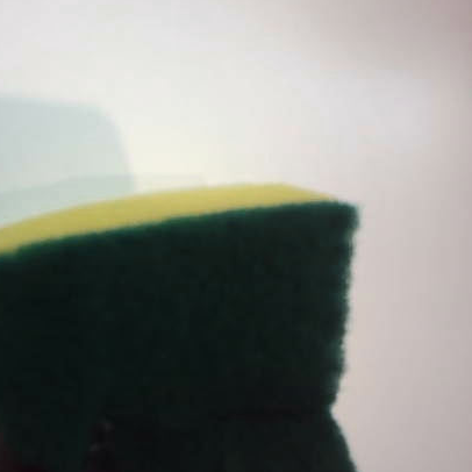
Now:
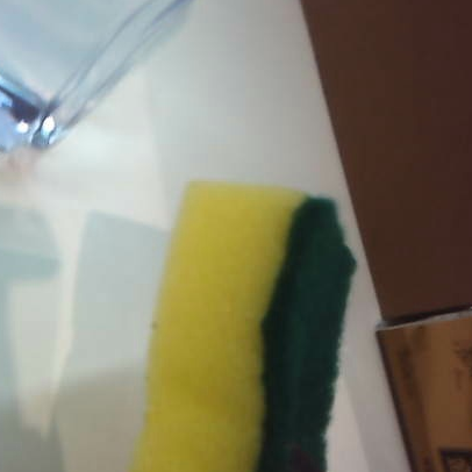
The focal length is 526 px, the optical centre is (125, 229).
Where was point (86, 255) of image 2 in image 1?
out of view
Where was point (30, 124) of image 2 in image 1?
out of view
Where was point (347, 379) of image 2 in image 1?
out of view
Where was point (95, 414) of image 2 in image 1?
out of view
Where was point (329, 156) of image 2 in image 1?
out of view
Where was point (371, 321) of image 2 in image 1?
out of view
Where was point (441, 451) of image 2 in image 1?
out of view
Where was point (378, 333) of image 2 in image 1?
out of view
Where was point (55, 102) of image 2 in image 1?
out of view
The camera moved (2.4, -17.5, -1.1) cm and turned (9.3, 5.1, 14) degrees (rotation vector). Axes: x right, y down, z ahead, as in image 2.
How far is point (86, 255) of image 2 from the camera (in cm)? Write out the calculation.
Match in image 1: out of view, so can't triangulate
Estimated depth ≈ 19.5 cm
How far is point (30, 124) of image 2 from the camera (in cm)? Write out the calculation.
Match in image 1: out of view, so can't triangulate
Estimated depth ≈ 19.0 cm
